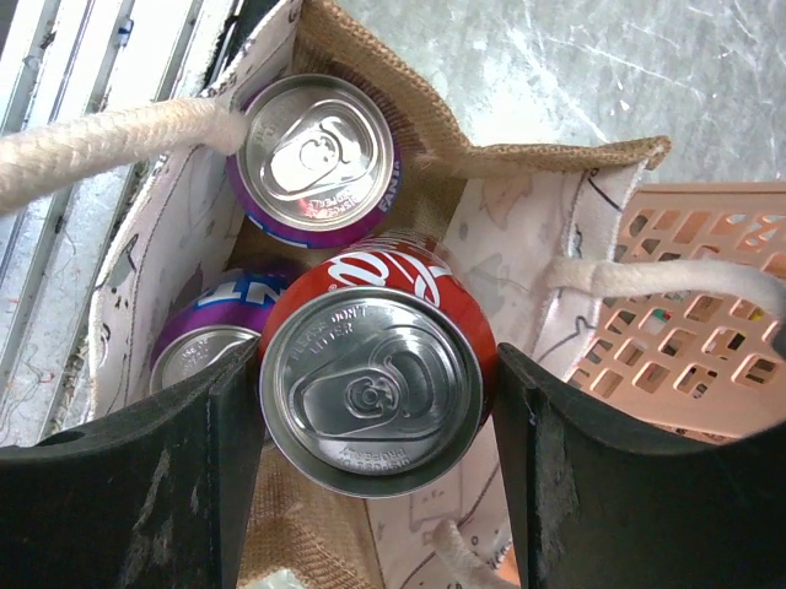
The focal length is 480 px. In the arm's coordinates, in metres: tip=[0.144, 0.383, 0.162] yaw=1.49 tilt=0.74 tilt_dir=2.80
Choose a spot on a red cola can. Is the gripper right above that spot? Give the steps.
Red cola can: pixel (375, 393)
Spot straight below the gripper: (392, 345)
Error right in the image: about -0.012 m
Error up in the image: about -0.001 m
Image right, in the arm's axes = (cos(yaw), sin(yaw)) = (cos(1.49), sin(1.49)) = (0.081, 0.997)
Image up, in the arm's axes = (-sin(yaw), cos(yaw)) = (-0.997, 0.081)
Move = error right * image right + error up * image up = -0.012 * (0.081, 0.997) + (-0.001) * (-0.997, 0.081) = (0.000, -0.012) m
Target = tip + move = (0.144, 0.383) + (0.000, -0.012) = (0.144, 0.371) m
Length of the move = sqrt(0.000^2 + (-0.012)^2) = 0.012 m
Lined up (within 0.02 m)? 0.012 < 0.02, so yes
